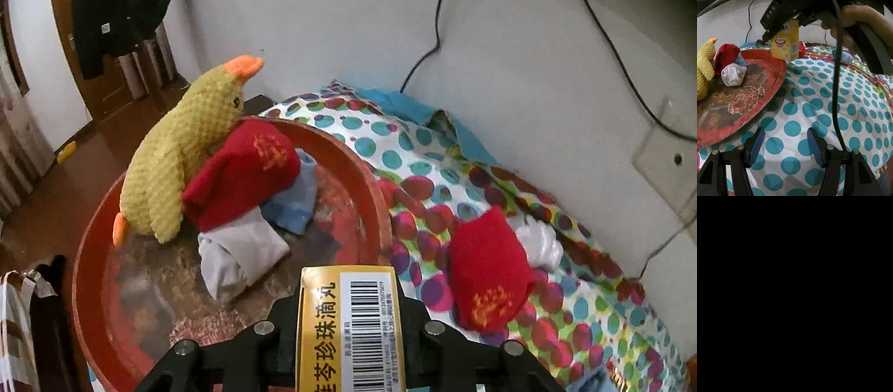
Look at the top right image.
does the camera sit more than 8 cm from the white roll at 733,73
yes
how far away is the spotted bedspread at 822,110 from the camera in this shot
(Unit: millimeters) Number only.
149
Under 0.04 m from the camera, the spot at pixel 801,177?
no
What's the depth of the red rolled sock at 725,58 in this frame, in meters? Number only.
0.147
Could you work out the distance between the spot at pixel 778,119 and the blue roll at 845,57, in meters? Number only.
0.291
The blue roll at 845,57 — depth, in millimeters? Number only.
257
